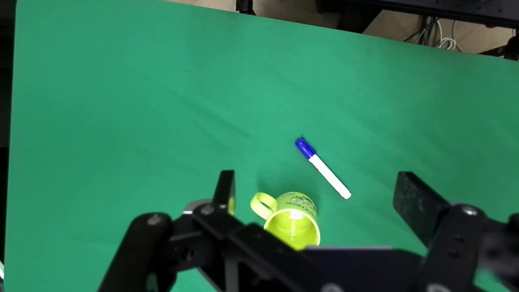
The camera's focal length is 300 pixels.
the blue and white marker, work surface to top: 0.7 inches.
